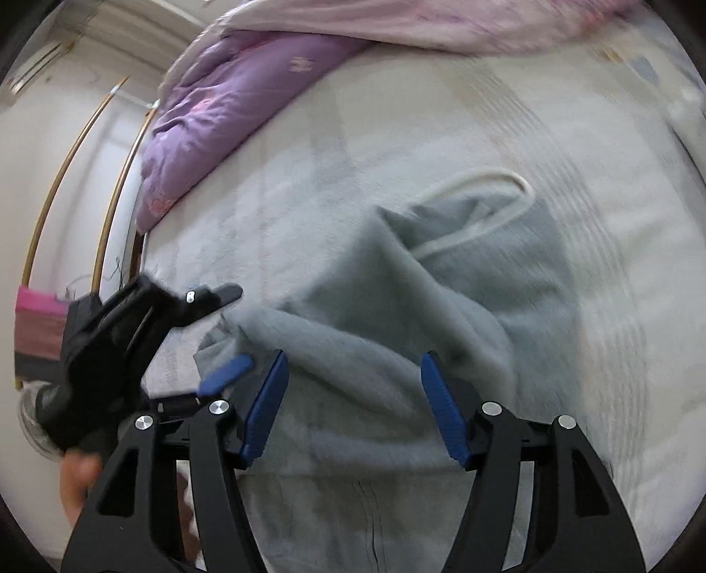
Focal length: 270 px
| the spot at (265, 511) distance to camera (inches) | 11.3 |
| the spot at (476, 416) camera range (inches) | 2.9 |
| deeper of the spot at (237, 227) and the spot at (514, 187) | spot at (237, 227) |
| the spot at (563, 355) depth from viewpoint (inches) | 6.3 |
